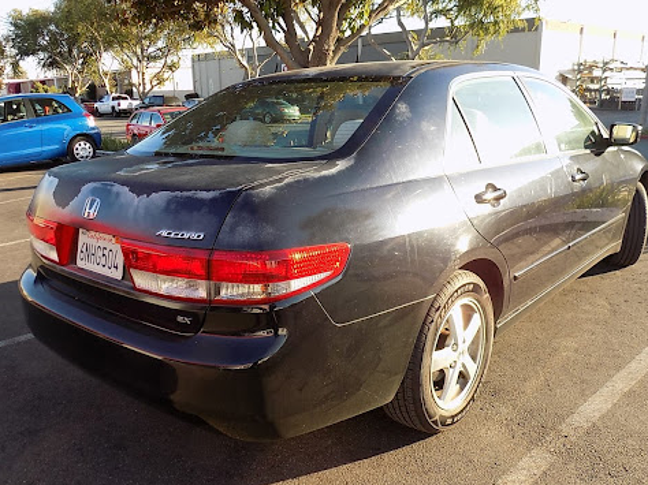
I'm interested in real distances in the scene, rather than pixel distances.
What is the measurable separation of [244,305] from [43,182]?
143 cm

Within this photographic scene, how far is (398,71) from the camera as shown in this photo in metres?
2.96

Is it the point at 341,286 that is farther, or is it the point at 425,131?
the point at 425,131

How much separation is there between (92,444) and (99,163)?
1322 mm

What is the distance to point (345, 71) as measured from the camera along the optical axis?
3193mm

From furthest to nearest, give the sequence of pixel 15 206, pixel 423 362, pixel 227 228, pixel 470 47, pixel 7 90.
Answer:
pixel 7 90 > pixel 470 47 > pixel 15 206 > pixel 423 362 > pixel 227 228

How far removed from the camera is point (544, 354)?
3.53m

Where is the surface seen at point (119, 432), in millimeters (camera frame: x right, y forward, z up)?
(-993, 2815, -923)

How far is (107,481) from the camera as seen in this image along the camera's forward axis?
246cm

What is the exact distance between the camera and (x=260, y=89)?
10.7 feet

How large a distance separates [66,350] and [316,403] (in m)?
1.15

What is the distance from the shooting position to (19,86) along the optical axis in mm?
49868

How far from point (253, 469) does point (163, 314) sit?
883mm

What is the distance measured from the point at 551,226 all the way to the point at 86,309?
96.1 inches

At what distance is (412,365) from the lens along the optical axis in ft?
8.03

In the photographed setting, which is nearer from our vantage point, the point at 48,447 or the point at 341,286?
the point at 341,286

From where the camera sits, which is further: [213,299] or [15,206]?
[15,206]

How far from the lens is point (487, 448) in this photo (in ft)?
8.66

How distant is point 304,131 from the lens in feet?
8.83

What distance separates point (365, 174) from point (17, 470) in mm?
1984

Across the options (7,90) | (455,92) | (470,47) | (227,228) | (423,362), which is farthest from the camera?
(7,90)

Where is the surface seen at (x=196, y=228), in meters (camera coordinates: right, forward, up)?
(-0.43, 1.98, 0.05)

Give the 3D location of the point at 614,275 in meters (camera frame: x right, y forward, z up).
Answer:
(2.40, 4.90, -0.27)
